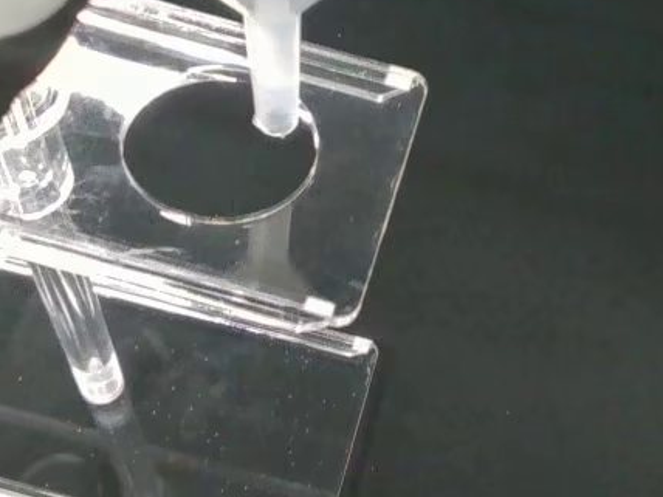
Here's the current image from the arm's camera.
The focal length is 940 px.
Depth check: is the spot at x=632, y=260 in front of the spot at x=361, y=50 from the camera's point of view?
[A] Yes
[B] No
Answer: A
How far back from the lens is the spot at x=299, y=375?
[A] 182.9 centimetres
[B] 17.8 centimetres
[C] 84.1 centimetres
[D] 38.7 centimetres
Answer: D
How far away from the viewer does the spot at x=219, y=50 sit?
[A] 12.7 centimetres
[B] 3.6 centimetres
[C] 23.7 centimetres
[D] 6.8 centimetres
Answer: C
how far past the spot at x=343, y=228 is the spot at x=366, y=469, depth-wise
[A] 4.4 centimetres
[B] 29.3 centimetres
[C] 15.6 centimetres
[D] 8.3 centimetres
Answer: C
